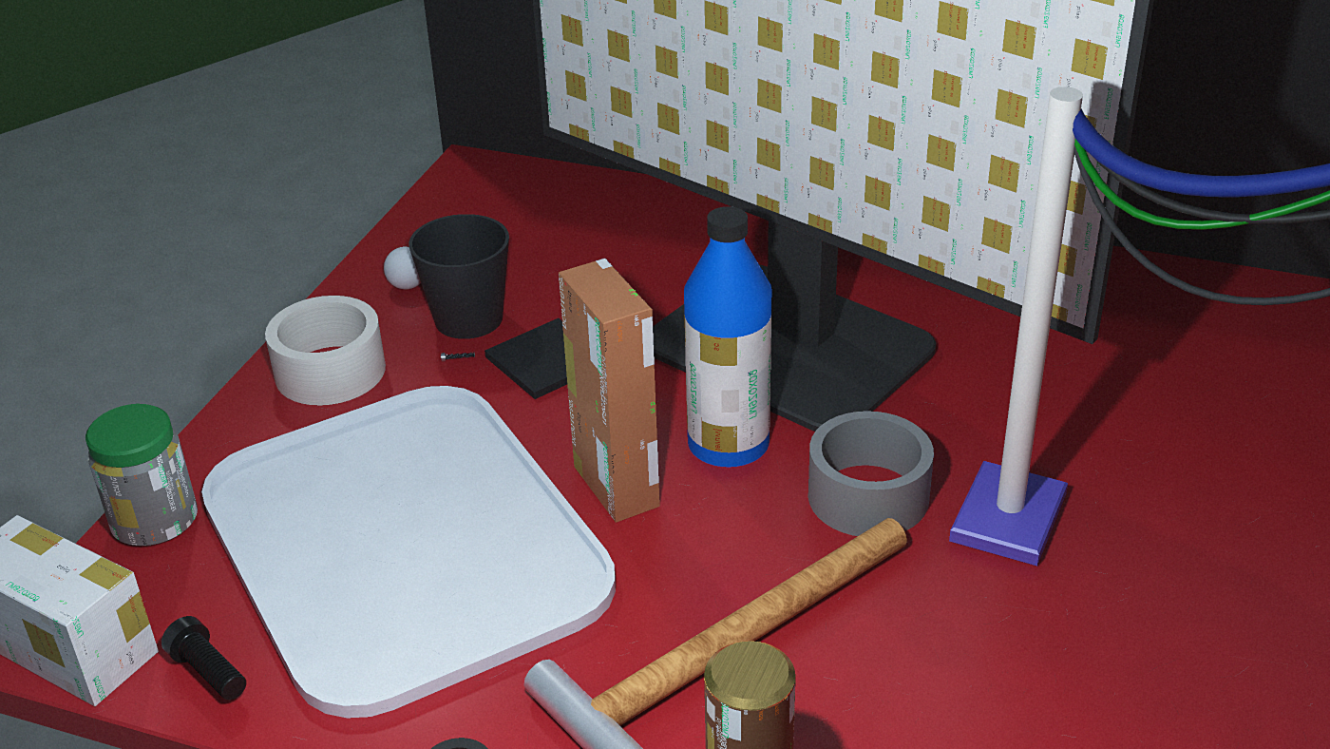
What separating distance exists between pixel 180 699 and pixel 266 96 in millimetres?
2549

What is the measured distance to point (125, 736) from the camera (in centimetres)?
108.1

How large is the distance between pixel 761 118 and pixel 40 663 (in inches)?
26.73

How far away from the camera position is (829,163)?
4.124 feet

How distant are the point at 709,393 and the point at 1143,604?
35.7 centimetres

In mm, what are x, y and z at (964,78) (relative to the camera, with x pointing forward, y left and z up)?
(1135, -215, 212)

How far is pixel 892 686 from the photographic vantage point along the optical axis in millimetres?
1081

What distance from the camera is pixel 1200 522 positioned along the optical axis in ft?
3.951

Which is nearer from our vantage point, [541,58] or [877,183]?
[877,183]

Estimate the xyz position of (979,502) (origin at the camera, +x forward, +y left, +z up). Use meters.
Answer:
(1.207, -0.240, -0.097)

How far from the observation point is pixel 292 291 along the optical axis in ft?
9.259

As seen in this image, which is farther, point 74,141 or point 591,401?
point 74,141

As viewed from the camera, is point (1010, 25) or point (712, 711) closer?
point (712, 711)

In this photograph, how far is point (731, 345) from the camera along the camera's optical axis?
1200mm

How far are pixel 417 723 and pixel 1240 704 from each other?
1.812 ft

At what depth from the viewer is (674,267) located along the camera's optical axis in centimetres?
151.0

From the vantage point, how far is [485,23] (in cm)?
161.4
